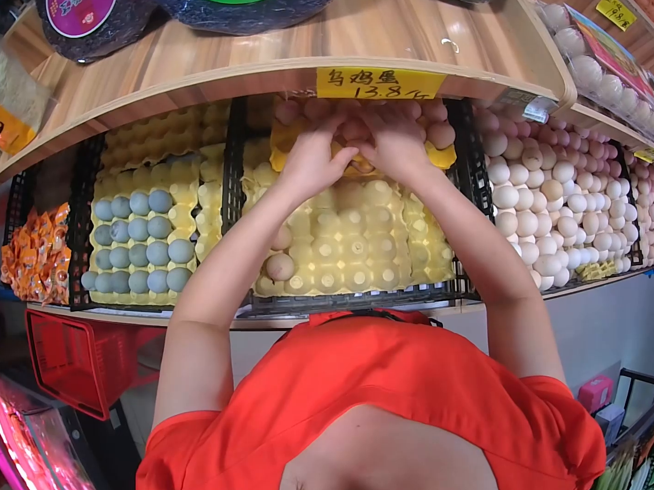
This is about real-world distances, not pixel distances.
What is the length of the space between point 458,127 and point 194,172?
1.606 feet

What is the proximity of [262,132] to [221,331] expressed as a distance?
0.377m

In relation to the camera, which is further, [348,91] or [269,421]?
[348,91]

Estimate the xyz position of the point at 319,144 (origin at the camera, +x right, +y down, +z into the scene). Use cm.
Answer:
(-1.0, -11.5, 31.0)

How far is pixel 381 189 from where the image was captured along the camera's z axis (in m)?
0.467

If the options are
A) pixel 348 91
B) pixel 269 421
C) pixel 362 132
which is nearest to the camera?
pixel 269 421

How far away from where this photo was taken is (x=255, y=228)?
30.5 centimetres

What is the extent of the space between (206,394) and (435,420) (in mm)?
191

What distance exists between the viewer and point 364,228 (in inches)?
19.56

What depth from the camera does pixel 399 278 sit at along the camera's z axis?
47.8cm

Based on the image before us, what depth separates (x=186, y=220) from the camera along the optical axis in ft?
1.644

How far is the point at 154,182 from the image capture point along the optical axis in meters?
0.481

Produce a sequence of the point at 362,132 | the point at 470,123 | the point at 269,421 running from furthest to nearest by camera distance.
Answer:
the point at 470,123 → the point at 362,132 → the point at 269,421

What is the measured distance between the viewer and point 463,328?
18.59 inches

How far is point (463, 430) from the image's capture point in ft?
0.520

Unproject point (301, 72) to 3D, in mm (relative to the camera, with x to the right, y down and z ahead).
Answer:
(-21, -134, 190)

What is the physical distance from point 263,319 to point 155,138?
0.433m

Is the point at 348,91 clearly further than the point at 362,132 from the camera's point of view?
No

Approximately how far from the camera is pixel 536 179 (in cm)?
42.4

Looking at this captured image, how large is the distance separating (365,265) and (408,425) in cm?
32.7

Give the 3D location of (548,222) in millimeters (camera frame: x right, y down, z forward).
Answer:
(410, -43, 406)

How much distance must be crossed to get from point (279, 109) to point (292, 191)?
7.19 inches
